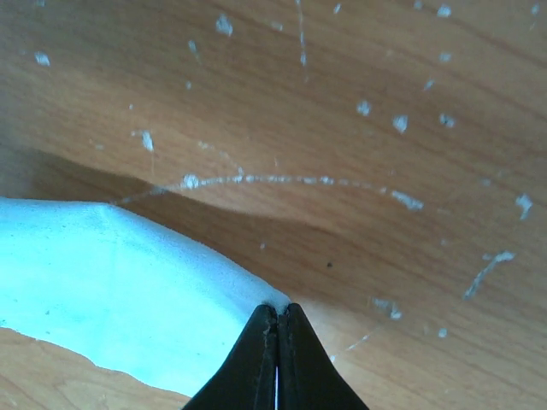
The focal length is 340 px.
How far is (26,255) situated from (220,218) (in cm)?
7.8

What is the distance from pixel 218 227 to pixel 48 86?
8.0 centimetres

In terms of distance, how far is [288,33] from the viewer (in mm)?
104

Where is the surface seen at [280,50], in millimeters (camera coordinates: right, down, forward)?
(2, -48, 106)

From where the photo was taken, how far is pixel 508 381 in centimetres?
11.1

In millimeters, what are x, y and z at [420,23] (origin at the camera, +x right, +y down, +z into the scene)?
(44, -53, 98)

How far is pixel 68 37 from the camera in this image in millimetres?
115

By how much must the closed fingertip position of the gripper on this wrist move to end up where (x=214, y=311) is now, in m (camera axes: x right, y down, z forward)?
(-0.022, 0.005, 0.020)

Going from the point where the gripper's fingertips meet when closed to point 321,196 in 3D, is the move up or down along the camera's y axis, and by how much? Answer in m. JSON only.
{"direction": "up", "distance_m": 0.035}

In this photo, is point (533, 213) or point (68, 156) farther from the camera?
point (68, 156)

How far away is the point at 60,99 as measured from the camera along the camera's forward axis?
11.9 cm

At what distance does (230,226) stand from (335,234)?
3.6 cm

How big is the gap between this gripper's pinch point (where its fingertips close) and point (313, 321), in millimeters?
27

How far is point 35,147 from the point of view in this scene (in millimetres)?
124

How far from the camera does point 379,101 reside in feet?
0.340

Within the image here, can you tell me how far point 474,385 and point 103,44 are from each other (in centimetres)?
17.3

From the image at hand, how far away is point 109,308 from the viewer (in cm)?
12.7

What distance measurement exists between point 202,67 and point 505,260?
0.381 ft

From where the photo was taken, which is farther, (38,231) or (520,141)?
(38,231)

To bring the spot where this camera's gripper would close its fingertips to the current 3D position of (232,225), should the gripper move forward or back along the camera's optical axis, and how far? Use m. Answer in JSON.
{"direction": "forward", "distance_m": 0.021}

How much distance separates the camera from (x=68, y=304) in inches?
5.09

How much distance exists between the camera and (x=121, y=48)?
0.113m

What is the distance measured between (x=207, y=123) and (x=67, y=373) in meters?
0.119

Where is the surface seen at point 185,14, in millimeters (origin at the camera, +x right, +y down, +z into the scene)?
(-29, -62, 108)
